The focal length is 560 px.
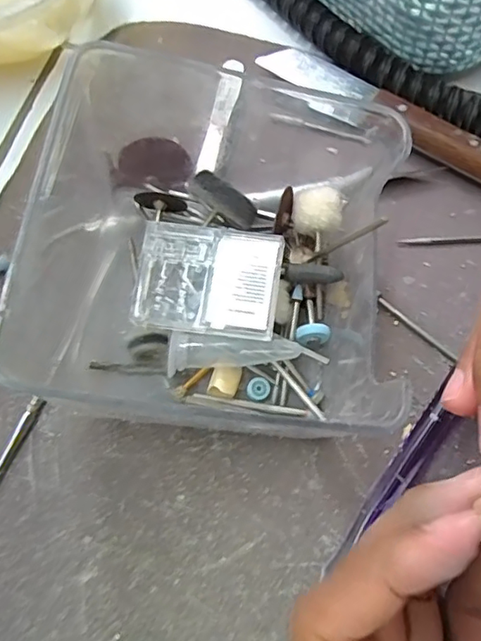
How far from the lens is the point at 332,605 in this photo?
0.123 m

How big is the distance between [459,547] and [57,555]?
0.412 ft

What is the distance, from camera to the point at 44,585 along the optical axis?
18.1 centimetres

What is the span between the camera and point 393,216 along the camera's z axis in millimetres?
212

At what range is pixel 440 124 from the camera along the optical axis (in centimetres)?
20.9

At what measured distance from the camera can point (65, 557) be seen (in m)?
0.183

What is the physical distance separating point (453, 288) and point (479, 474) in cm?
8.9

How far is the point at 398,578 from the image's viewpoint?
120mm

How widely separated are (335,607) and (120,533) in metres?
0.085

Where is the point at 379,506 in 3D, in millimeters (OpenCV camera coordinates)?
(44, 57, 168)

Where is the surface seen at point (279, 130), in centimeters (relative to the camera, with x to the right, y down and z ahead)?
(1.8, -8.2, 23.6)

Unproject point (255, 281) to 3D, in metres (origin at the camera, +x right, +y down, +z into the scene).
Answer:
(0.006, -0.013, 0.178)

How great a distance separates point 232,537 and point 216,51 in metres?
0.200

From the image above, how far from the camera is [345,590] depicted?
0.406 ft

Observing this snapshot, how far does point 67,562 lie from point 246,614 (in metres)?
0.059

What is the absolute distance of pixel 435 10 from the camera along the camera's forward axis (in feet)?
0.635

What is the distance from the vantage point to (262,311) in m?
0.175

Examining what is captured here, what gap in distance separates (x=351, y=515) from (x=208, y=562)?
4.8 centimetres
